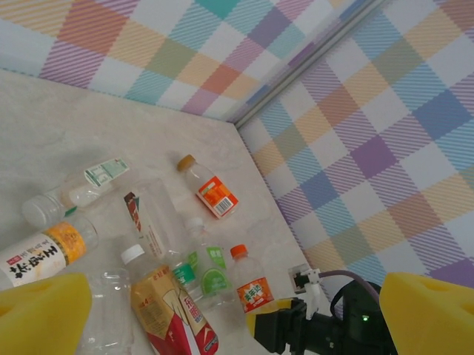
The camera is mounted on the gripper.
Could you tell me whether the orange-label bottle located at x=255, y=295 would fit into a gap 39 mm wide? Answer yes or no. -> No
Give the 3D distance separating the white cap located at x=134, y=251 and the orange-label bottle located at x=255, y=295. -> They're about 214 mm apart.
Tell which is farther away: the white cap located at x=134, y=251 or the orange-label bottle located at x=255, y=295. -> The orange-label bottle, by depth.
